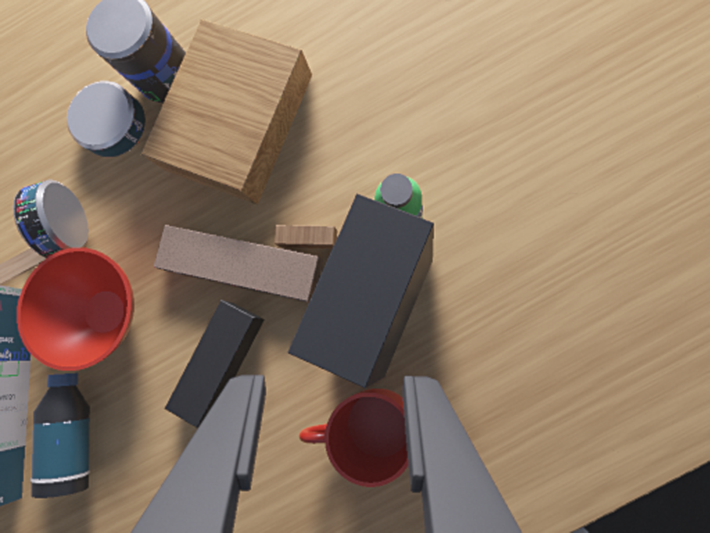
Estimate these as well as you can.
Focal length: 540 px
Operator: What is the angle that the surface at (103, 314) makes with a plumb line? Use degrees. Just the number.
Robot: 90
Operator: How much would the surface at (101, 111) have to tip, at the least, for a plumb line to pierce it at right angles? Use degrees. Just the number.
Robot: 0
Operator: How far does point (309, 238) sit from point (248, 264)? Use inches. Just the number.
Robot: 2.8
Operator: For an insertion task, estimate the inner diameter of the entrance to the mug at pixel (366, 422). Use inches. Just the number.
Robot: 2.9
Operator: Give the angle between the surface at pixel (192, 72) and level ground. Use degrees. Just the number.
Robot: 0
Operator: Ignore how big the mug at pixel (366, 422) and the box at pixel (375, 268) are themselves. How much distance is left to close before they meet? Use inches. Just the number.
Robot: 0.4
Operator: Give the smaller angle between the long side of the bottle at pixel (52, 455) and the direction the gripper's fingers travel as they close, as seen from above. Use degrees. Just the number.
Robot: 86
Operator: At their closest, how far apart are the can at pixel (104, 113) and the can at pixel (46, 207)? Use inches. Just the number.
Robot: 2.0
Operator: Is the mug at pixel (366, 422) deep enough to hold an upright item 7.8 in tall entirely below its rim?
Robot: Nope.
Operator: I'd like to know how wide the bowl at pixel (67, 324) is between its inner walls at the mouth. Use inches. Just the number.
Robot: 4.8
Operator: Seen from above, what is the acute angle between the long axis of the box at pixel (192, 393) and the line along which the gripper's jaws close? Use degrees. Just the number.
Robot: 64
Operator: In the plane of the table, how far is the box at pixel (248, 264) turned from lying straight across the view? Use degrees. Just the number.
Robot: 13
